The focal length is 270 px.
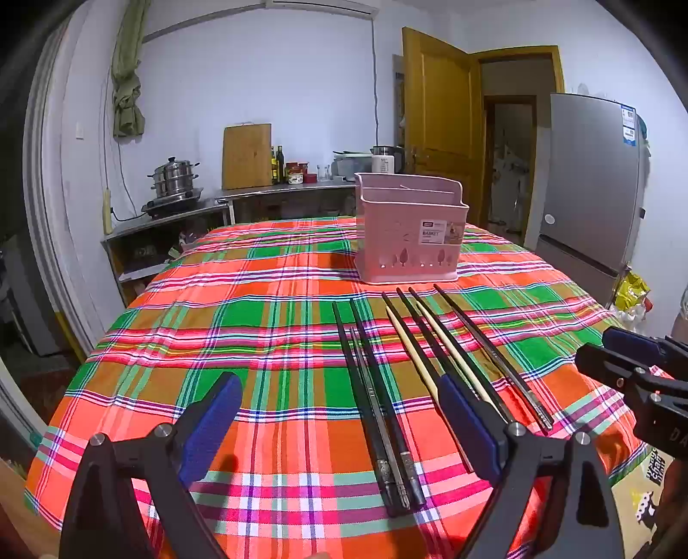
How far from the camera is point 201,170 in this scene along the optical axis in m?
1.40

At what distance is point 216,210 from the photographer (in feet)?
3.93

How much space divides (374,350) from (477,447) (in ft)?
0.57

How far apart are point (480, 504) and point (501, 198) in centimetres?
418.5

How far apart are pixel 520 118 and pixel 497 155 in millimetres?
737

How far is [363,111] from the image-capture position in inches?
62.92

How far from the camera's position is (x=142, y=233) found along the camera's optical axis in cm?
115.9

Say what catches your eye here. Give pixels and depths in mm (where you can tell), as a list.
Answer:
- steamer pot (174, 176): 1098 mm
- yellow door (438, 112): 1447 mm
- grey fridge (588, 180)
- wooden cutting board (245, 156): 1443 mm
- plaid tablecloth (207, 301): 306 mm
- pink utensil basket (411, 232): 323 mm

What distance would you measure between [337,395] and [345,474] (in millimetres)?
66

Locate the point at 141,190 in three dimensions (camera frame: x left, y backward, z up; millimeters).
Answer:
(1324, -1268, 732)

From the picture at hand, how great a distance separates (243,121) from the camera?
1.35 m

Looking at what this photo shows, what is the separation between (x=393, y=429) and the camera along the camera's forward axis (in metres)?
0.16

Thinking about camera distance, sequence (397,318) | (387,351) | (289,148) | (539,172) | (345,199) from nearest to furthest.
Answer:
(387,351), (397,318), (289,148), (345,199), (539,172)

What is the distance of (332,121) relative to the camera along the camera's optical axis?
1.56m

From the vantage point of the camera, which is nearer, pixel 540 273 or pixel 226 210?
pixel 540 273

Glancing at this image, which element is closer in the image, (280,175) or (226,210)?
(226,210)

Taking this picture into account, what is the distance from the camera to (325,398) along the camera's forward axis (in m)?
0.19

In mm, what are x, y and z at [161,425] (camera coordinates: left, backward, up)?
(59, -65, -41)
